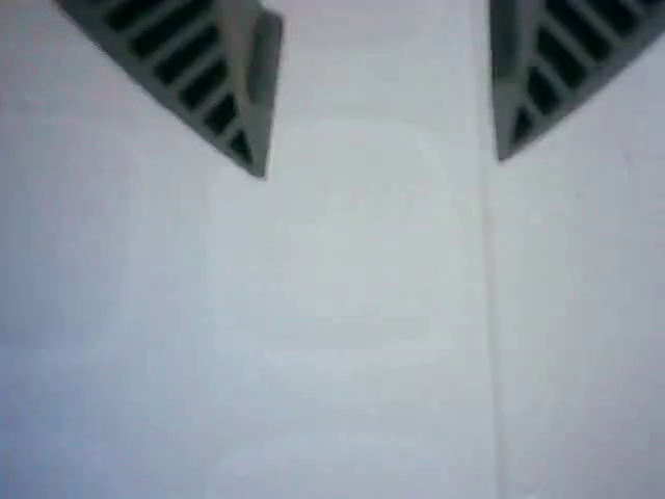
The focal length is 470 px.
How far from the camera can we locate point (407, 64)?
0.215 m

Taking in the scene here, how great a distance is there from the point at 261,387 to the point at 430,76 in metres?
0.175

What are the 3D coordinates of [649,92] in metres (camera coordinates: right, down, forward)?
(0.144, -0.071, 0.212)

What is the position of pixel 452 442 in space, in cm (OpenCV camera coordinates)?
(6.3, 10.1, 24.8)

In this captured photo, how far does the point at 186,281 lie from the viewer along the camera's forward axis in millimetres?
238

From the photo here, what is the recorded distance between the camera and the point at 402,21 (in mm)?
212

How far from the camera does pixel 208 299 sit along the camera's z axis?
24.0 cm

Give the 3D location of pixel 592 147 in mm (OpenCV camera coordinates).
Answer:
(120, -47, 218)

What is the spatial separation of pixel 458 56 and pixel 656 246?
0.130m

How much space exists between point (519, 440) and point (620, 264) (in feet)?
0.338

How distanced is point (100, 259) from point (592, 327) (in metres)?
0.249

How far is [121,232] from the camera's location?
9.27 inches

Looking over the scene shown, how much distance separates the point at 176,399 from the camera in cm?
25.1

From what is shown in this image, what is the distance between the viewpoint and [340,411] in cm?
24.8

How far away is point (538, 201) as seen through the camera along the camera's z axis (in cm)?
22.3

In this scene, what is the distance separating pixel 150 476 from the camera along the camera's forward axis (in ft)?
0.852

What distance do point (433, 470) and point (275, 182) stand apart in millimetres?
173

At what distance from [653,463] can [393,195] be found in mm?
197
